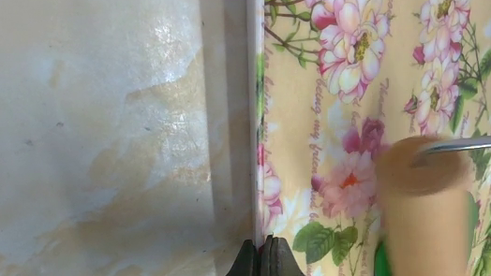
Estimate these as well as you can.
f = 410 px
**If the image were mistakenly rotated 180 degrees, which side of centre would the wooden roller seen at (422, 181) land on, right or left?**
left

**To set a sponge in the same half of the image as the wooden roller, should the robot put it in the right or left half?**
right

